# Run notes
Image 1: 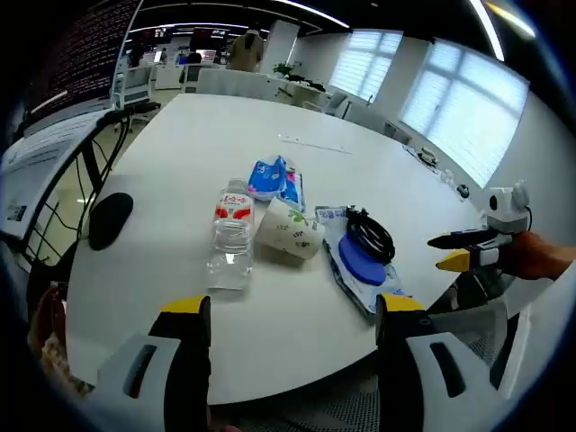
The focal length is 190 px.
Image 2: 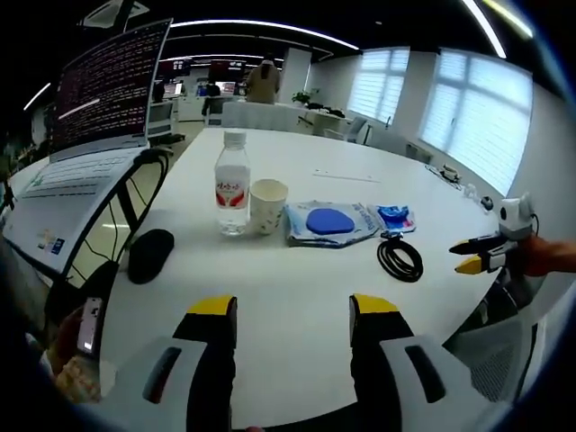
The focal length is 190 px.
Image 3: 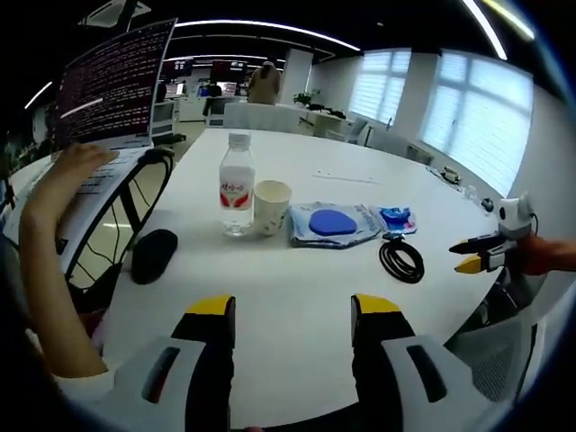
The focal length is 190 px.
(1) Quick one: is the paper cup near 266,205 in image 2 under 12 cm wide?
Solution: yes
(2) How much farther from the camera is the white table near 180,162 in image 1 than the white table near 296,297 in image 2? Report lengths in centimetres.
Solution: 9.3 cm
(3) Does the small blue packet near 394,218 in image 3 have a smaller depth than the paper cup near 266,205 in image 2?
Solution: no
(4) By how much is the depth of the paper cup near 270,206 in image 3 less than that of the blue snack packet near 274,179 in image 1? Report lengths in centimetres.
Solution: 8.0 cm
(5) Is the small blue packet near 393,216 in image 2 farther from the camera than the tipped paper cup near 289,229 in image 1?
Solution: yes
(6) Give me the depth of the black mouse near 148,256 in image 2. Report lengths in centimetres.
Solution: 21.5 cm
